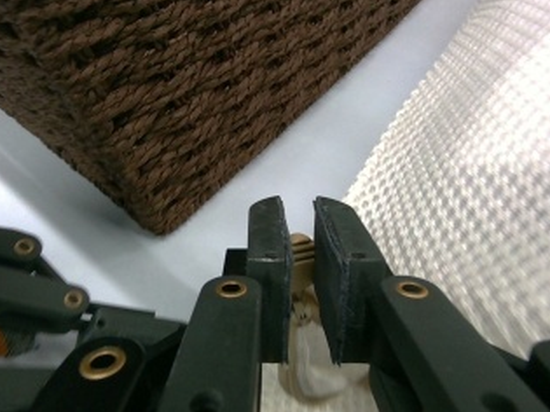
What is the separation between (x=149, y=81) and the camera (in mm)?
120

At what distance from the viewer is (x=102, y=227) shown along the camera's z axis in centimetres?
17.5

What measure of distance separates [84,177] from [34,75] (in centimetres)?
8.6

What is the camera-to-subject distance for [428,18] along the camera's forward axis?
24.3 cm

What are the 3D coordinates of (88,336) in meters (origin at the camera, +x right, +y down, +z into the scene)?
(-0.056, 0.039, 0.112)

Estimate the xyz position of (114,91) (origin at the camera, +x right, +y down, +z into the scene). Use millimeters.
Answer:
(-49, -35, 113)

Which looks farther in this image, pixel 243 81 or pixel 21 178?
pixel 21 178

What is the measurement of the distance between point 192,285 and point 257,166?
6.7cm

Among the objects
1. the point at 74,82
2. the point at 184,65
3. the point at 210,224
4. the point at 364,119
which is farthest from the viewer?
the point at 364,119

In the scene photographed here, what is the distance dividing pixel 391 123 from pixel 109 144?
13.9cm

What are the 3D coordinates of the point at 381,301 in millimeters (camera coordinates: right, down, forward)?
(19, 17, 67)

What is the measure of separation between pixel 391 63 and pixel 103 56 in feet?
0.56

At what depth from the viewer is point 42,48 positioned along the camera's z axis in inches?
3.59

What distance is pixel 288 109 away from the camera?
18.5cm

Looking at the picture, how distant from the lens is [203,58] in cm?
13.0

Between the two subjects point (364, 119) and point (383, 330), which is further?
point (364, 119)

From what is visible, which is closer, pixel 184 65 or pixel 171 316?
pixel 184 65

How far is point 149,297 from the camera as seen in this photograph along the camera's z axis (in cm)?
15.7

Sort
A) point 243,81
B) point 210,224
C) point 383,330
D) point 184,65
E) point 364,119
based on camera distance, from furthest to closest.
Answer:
1. point 364,119
2. point 210,224
3. point 243,81
4. point 184,65
5. point 383,330

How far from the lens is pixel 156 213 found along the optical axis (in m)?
0.15

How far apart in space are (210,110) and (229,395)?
4.72 inches

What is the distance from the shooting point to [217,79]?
140mm
